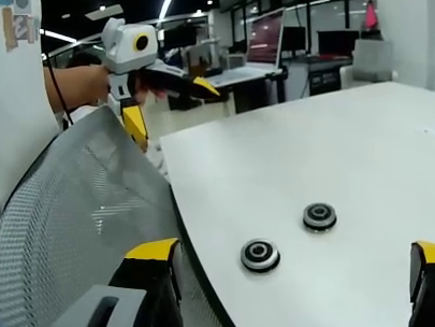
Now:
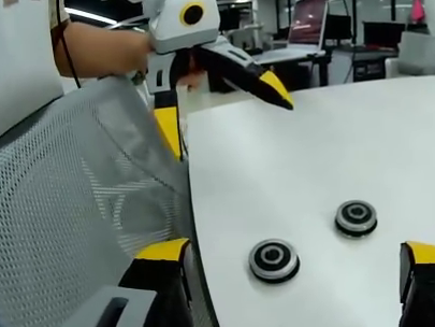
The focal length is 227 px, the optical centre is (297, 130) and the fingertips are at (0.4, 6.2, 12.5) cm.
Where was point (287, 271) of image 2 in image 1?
[271, 261]
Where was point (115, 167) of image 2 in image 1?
[109, 191]
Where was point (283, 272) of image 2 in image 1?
[267, 263]
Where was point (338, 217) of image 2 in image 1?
[305, 217]
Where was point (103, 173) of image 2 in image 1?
[99, 197]
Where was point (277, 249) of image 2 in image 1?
[262, 245]
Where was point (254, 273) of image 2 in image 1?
[245, 265]
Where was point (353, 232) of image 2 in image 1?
[318, 227]
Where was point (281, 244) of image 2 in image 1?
[264, 242]
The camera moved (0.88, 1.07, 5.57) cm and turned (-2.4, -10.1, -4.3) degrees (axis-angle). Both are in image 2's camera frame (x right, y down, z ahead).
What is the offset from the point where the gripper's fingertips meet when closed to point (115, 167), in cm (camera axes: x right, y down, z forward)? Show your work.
Match in image 1: (109, 191)
Lens distortion: too large to triangulate
Estimated depth ≈ 22.3 cm
Right of the camera ≈ -23.7 cm
Down from the camera ≈ 4.7 cm
Offset = (right, down, depth) − fingertips = (-23.7, 4.7, 22.3) − (0.4, 6.2, 12.5) = (-24.1, -1.5, 9.8) cm
Between the fingers? no
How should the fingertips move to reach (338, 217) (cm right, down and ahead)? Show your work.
Match in image 1: (305, 217)
Lens distortion: small
Corrected for the turn = (305, 217) rotated by (2.4, 10.1, 4.3) degrees = (339, 210)
Parallax in y = 210 − 217 = -7 px, too small to triangulate
Estimated depth ≈ 21.2 cm
Right of the camera ≈ 4.2 cm
Down from the camera ≈ 8.7 cm
Offset = (right, down, depth) − fingertips = (4.2, 8.7, 21.2) − (0.4, 6.2, 12.5) = (3.8, 2.5, 8.7) cm
Between the fingers? no
